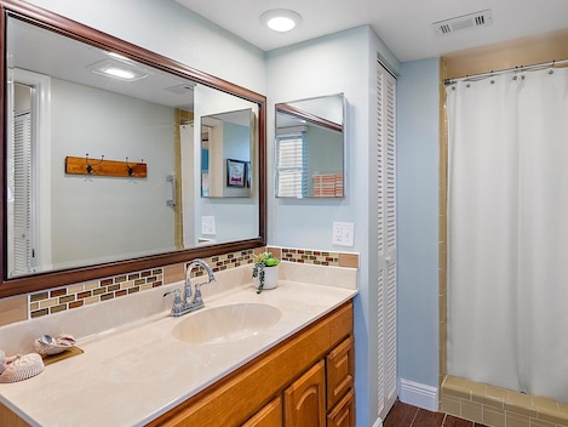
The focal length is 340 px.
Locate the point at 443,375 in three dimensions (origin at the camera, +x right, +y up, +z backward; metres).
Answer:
(1.08, -1.08, -2.27)

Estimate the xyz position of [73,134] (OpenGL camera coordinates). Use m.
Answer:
(-0.77, 0.29, -1.31)

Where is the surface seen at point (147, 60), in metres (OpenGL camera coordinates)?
(-0.58, 0.65, -1.49)

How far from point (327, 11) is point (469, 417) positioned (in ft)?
8.21

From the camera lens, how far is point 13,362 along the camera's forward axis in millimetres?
1081

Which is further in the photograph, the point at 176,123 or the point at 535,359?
the point at 535,359

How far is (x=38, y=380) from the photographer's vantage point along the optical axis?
104cm

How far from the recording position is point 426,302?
2254 millimetres

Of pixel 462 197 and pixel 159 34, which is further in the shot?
pixel 462 197

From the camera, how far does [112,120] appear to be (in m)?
1.42

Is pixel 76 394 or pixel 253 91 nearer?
pixel 76 394

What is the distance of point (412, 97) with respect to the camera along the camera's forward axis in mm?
2258

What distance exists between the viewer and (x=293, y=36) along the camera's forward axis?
191 cm

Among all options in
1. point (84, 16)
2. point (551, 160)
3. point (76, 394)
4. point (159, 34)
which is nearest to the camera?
point (76, 394)

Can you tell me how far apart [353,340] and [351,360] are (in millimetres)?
100

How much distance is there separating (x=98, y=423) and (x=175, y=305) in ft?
2.35

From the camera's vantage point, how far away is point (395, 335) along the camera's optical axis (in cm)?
232

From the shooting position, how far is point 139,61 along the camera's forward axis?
1.47 m

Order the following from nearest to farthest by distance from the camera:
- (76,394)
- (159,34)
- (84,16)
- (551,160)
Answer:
(76,394), (84,16), (159,34), (551,160)

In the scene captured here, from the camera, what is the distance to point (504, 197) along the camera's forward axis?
2.07m

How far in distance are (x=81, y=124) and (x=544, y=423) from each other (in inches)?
109

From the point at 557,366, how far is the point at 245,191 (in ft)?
6.97

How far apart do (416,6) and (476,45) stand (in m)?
0.66
